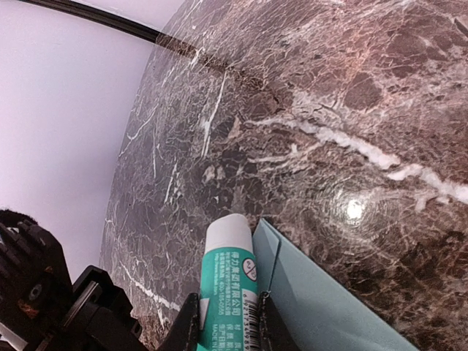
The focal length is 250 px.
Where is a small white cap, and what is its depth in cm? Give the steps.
Pixel: (229, 232)
Edges: (207, 233), (251, 233)
Size in pixels = 251 - 207 = 44 px
True size ~ 2.0 cm
Depth = focal length * true size / size in pixels = 250 * 2.0 / 44 = 11.4 cm
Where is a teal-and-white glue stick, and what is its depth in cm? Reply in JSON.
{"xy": [229, 294], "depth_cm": 8.1}
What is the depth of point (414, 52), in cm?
6.5
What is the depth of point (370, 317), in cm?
6.1
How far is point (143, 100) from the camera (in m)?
0.47
